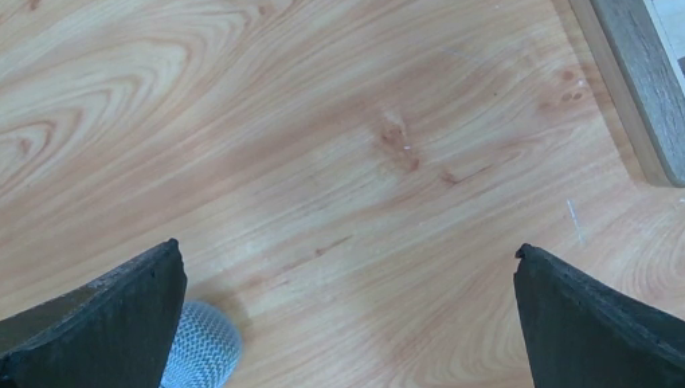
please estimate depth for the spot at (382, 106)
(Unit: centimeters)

29.7 cm

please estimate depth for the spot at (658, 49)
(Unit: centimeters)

25.9 cm

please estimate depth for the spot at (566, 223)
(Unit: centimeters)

28.9 cm

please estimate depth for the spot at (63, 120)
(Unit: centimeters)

31.4 cm

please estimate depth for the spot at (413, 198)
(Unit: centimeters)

29.7 cm

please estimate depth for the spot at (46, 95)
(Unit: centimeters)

31.5 cm

